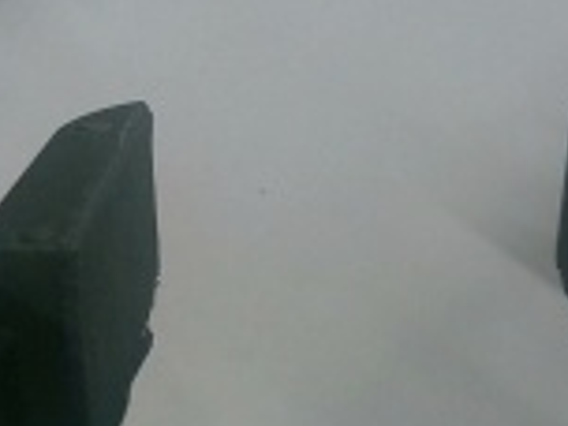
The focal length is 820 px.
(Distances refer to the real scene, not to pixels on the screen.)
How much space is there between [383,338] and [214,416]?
4.9 cm

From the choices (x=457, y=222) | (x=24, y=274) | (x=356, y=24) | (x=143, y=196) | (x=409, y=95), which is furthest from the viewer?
(x=356, y=24)

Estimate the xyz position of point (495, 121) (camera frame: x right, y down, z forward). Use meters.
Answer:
(0.070, -0.030, 0.266)

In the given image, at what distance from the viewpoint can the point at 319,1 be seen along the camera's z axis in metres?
0.309

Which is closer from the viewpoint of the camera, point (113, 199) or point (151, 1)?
point (113, 199)

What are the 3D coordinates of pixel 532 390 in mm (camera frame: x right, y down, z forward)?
(64, 46, 210)

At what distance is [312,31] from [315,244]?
0.095 meters

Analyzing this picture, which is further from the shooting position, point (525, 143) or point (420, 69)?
point (420, 69)

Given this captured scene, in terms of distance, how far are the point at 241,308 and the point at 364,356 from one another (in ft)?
0.122

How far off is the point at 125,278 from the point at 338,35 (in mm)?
223

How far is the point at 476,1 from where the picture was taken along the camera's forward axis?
0.303m

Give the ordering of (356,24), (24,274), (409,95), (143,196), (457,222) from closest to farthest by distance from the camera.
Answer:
1. (24,274)
2. (143,196)
3. (457,222)
4. (409,95)
5. (356,24)

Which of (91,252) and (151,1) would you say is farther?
(151,1)

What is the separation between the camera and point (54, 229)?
7.4cm

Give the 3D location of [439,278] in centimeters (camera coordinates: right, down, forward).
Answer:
(4.4, 1.8, 23.2)

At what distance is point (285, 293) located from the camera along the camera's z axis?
0.763 feet

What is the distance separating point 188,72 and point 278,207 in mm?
70

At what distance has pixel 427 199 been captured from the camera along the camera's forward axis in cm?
24.8

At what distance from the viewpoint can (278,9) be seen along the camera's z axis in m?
0.307

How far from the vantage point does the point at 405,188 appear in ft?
0.826

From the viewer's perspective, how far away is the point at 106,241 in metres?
0.082

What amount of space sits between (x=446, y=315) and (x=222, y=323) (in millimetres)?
62

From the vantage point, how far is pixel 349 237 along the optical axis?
0.795 feet
